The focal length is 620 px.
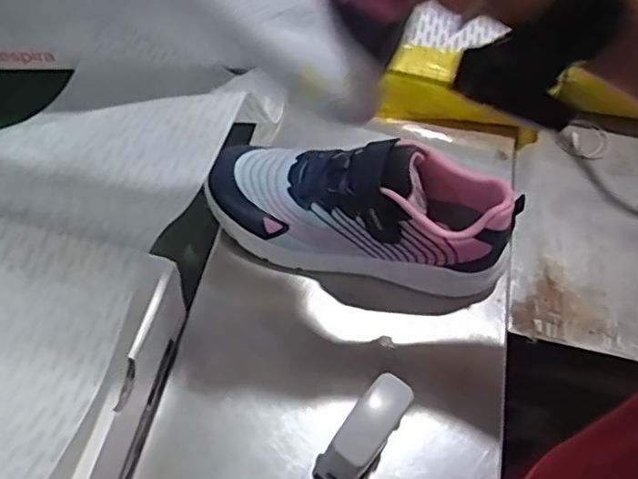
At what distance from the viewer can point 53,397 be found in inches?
16.81

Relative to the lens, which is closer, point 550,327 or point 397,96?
point 550,327

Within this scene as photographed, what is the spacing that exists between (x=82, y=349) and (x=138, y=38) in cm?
38.2

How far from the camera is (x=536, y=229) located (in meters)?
0.614

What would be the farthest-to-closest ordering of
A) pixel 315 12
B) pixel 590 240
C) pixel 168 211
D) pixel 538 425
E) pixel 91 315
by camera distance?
pixel 538 425 → pixel 590 240 → pixel 168 211 → pixel 91 315 → pixel 315 12

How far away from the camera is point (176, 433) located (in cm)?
47.2

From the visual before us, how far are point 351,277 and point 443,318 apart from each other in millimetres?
88

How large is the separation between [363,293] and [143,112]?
25.8cm

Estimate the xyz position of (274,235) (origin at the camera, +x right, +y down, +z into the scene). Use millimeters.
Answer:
(-38, -4, 532)

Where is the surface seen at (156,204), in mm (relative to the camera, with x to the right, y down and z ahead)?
(-131, -28, 499)

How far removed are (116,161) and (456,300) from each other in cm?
31.8

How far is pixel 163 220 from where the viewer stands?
0.486m

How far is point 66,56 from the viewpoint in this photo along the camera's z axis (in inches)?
27.33

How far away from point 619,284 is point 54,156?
52.5cm

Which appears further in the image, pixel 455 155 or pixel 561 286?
pixel 455 155

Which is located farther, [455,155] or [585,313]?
[455,155]

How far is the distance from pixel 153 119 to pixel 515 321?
37.1 cm

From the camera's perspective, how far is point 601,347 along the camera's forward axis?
21.74 inches

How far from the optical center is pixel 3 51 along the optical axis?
68.0cm

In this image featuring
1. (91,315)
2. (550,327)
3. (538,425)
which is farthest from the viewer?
(538,425)

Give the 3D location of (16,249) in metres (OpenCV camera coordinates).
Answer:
(-0.221, 0.008, 0.453)

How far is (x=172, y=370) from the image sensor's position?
1.599 ft

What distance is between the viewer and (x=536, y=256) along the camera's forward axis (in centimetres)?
59.4
